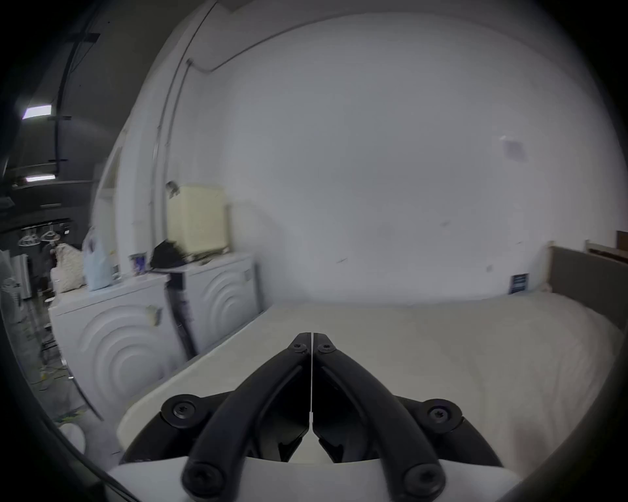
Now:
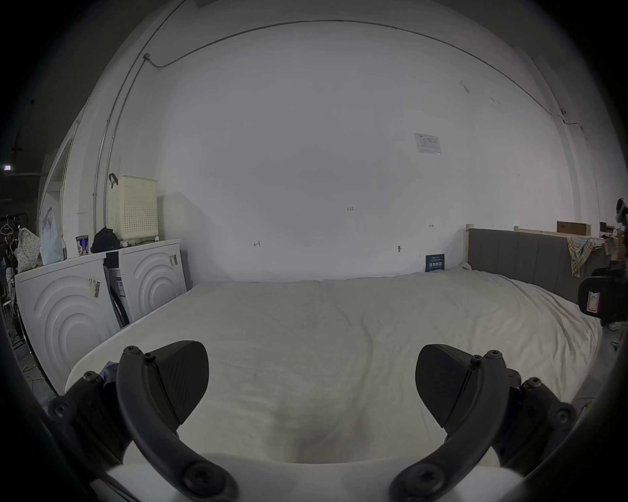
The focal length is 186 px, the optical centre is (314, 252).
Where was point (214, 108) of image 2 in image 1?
[279, 110]
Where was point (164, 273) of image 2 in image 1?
[234, 291]
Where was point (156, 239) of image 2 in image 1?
[224, 252]
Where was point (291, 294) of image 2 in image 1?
[386, 323]
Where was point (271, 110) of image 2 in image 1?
[346, 110]
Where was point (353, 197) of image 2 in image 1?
[446, 211]
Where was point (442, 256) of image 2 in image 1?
[525, 276]
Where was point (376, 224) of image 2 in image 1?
[469, 242]
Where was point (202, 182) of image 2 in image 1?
[275, 191]
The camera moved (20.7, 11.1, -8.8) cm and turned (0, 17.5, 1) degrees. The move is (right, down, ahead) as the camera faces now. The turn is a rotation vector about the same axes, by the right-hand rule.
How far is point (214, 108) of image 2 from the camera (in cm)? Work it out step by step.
Same point in image 1: (279, 110)
Lens distortion: too large to triangulate
Estimated depth ~ 109.3 cm
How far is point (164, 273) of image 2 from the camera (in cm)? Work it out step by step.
Same point in image 1: (234, 291)
Lens distortion: too large to triangulate
Estimated depth ~ 95.0 cm
